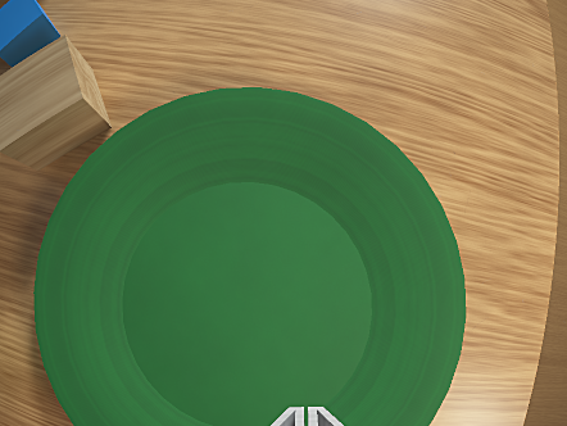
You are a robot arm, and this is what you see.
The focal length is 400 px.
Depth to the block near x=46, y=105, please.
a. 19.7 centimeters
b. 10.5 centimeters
a.
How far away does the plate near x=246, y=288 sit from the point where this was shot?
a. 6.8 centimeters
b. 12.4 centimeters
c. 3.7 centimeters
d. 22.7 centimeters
d.
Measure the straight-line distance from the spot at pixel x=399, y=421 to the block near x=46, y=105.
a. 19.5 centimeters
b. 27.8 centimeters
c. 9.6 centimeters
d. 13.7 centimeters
b.
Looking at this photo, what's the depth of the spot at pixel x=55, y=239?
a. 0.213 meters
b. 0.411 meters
a.
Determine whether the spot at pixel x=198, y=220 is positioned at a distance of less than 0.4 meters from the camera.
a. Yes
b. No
a.
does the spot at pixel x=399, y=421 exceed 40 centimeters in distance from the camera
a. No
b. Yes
a.
